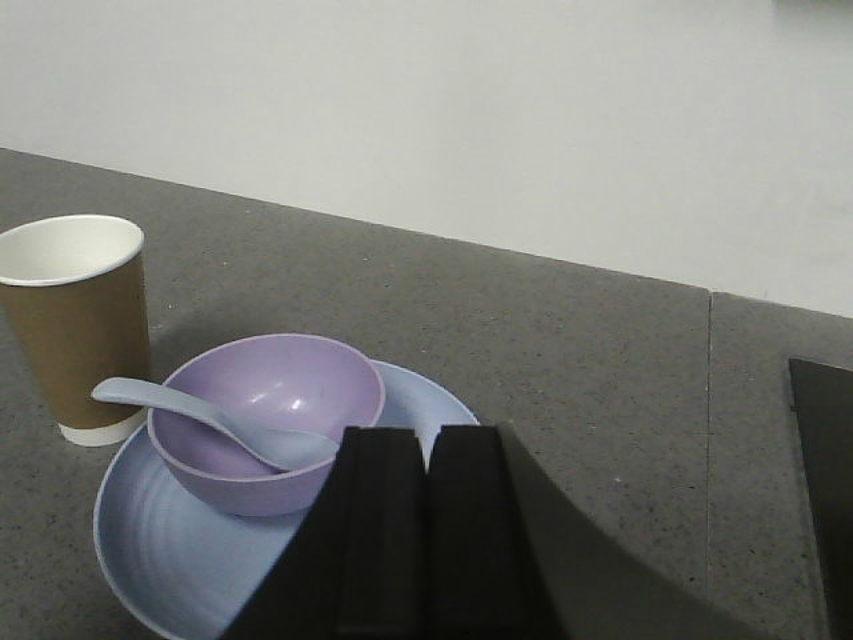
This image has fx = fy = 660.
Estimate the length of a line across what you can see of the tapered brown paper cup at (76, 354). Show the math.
True span ≈ 14.6 cm
Opposite edges: (69, 217), (82, 444)
Span in the image = √((82 - 69)² + (444 - 217)²) = 227 px
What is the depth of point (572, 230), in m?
0.68
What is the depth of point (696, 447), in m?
0.46
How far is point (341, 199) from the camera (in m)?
0.76
